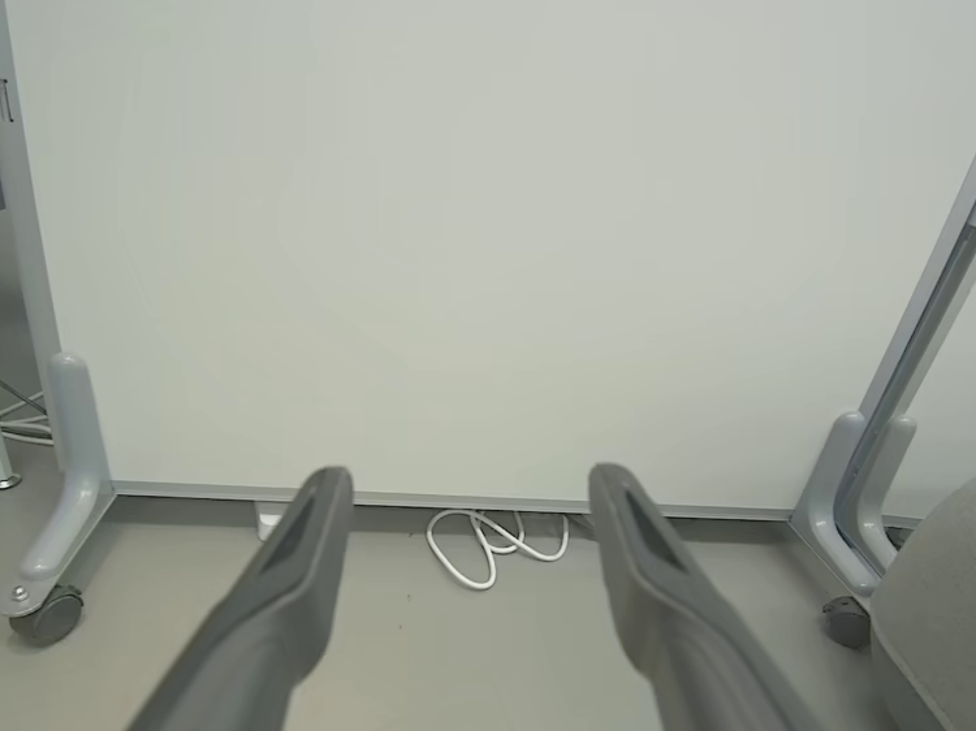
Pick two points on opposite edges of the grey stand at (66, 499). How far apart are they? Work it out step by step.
Real size ~ 28.3 cm
Edge pixels: (38, 640), (91, 380)
Size in the image = sqrt((91 - 38)**2 + (640 - 380)**2) = 265 px
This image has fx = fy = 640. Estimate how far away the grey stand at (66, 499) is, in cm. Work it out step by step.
Distance = focal length * real size / size in the image = 640 * 28.3 / 265 = 68.3 cm
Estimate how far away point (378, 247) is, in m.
0.660
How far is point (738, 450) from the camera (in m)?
0.844
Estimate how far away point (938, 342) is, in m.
0.785
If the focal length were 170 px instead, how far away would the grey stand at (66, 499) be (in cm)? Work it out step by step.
Distance = focal length * real size / size in the image = 170 * 28.3 / 265 = 18.2 cm
